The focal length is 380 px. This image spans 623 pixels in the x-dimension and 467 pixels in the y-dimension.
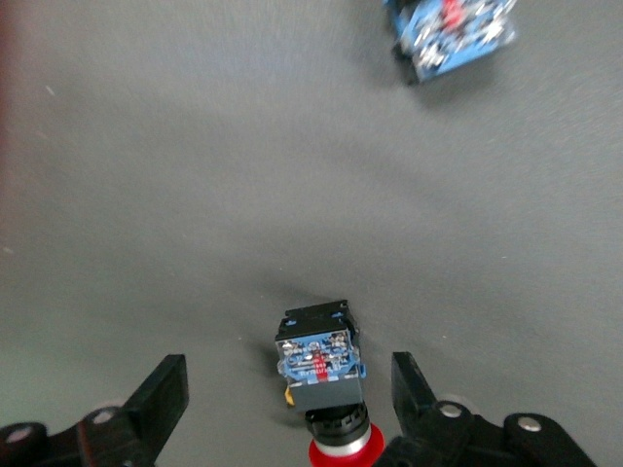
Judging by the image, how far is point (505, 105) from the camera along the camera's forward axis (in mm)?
151

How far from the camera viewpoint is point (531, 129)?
0.501 ft

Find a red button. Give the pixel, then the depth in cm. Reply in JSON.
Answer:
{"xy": [323, 374], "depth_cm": 15.5}

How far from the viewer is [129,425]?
0.104 metres

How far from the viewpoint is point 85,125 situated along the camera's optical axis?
16.7cm

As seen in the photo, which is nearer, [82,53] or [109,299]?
[82,53]

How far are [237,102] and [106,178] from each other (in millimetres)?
71

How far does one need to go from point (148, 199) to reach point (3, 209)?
2.94 inches

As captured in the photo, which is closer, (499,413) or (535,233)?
(535,233)

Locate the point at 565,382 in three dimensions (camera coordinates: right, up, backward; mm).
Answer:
(124, -72, -185)

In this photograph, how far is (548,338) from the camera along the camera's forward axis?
17.8 centimetres

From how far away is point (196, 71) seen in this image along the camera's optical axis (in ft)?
0.515

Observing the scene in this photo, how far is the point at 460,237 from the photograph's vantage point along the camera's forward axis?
16.8cm

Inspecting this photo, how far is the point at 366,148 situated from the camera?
6.31 inches

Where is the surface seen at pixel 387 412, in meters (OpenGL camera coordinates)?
(0.039, -0.092, -0.197)

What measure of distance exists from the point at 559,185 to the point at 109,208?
0.202 meters

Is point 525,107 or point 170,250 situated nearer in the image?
point 525,107

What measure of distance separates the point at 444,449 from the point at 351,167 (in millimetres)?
112
